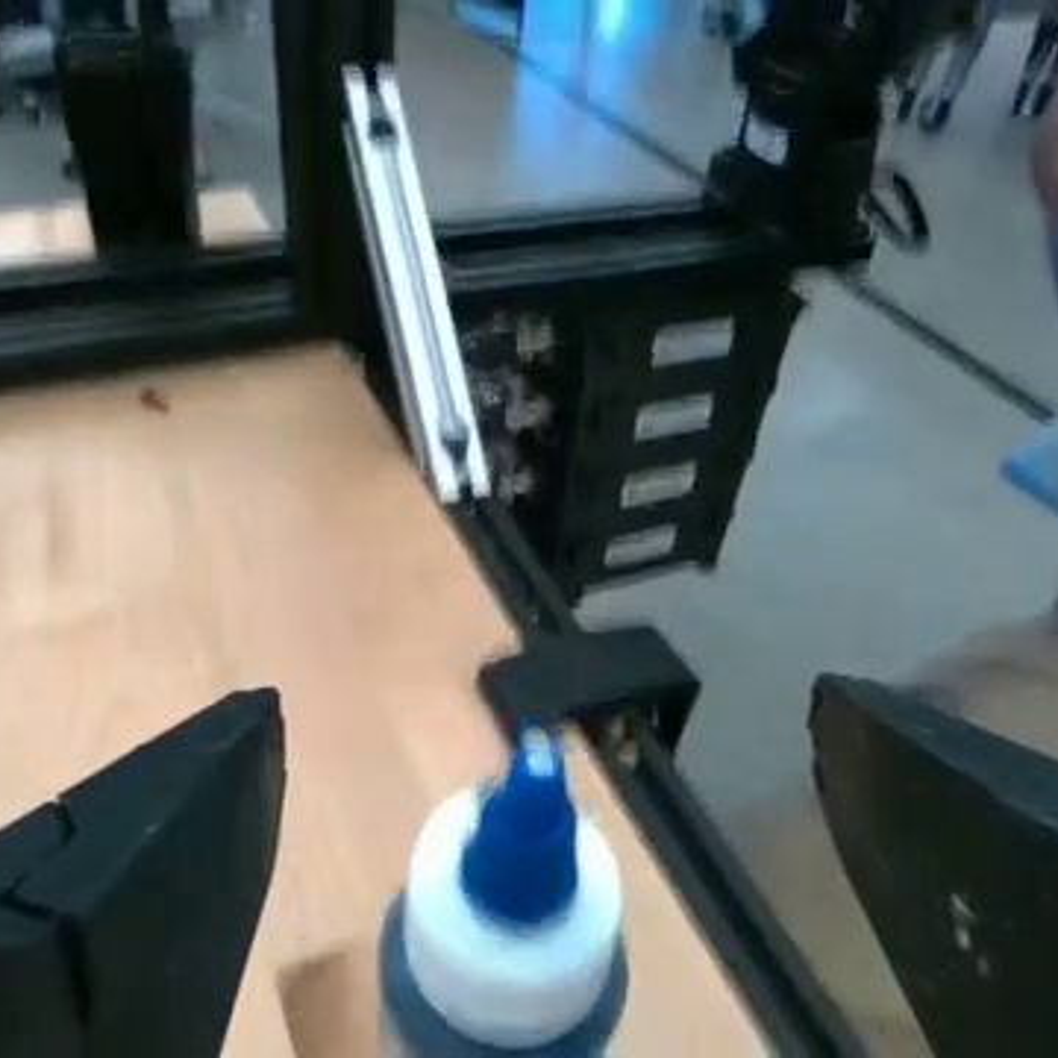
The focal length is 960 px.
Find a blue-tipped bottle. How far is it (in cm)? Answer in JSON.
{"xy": [506, 912], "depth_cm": 11.1}
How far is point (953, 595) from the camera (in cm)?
154.2
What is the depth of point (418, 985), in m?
0.121
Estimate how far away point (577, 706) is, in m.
0.253
